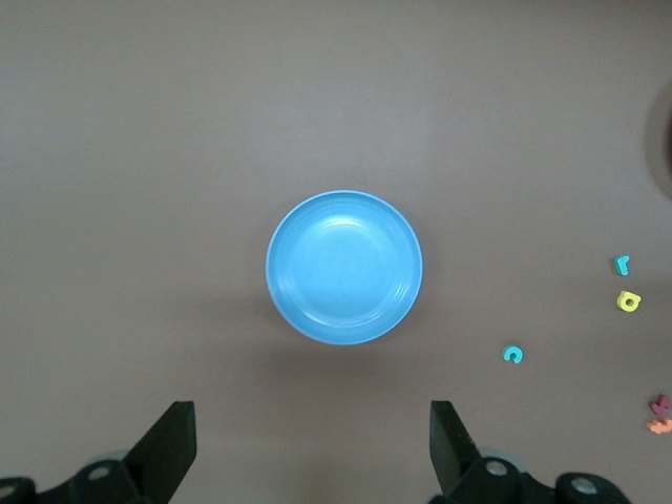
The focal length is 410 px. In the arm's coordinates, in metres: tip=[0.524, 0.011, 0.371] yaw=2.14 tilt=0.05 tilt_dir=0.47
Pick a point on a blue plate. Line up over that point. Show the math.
Blue plate: pixel (343, 259)
Spot straight below the gripper: (333, 263)
Offset right in the picture ≈ 0.015 m
Offset up in the picture ≈ 0.005 m
Picture right, in the arm's axes = (cos(yaw), sin(yaw)) = (cos(2.14), sin(2.14)) = (-0.539, 0.842)
Picture up, in the arm's axes = (-sin(yaw), cos(yaw)) = (-0.842, -0.539)
Move = offset right × picture right + offset up × picture up = 0.015 × (-0.539, 0.842) + 0.005 × (-0.842, -0.539) = (-0.012, 0.010) m
Goal = tip + move = (0.524, 0.011) + (-0.012, 0.010) = (0.512, 0.021) m
Length of the move = √((-0.012)² + 0.010²) = 0.016 m
Lined up before moving (within 0.02 m)? 0.016 < 0.02, so yes
